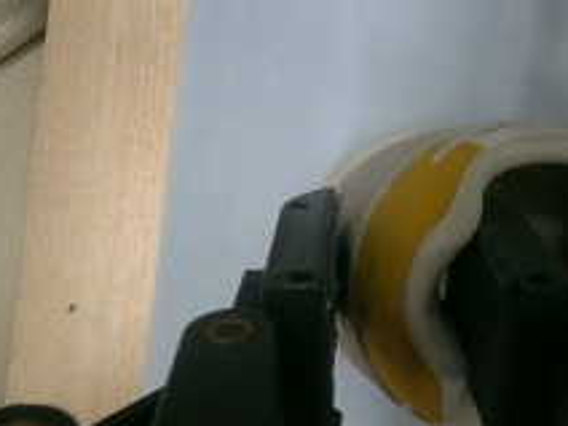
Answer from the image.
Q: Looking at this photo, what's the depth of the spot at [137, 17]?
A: 0.167 meters
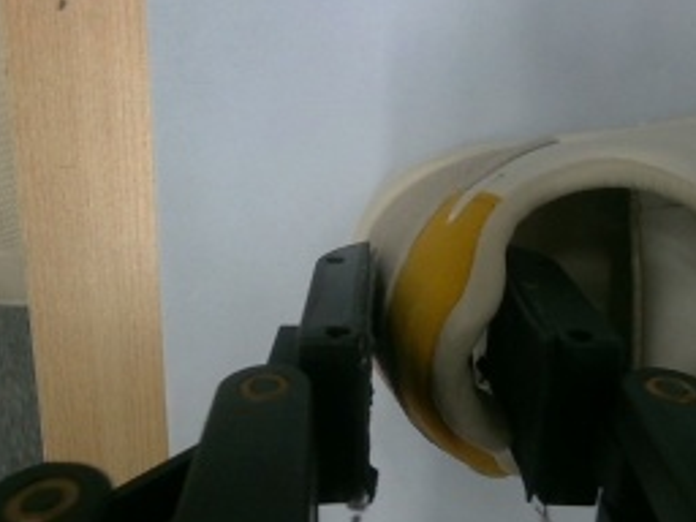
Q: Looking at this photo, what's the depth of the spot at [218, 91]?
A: 0.143 meters
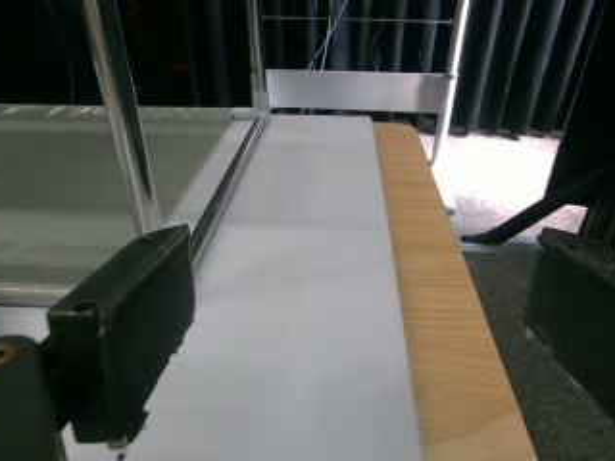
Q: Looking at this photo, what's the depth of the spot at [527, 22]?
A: 1.935 meters
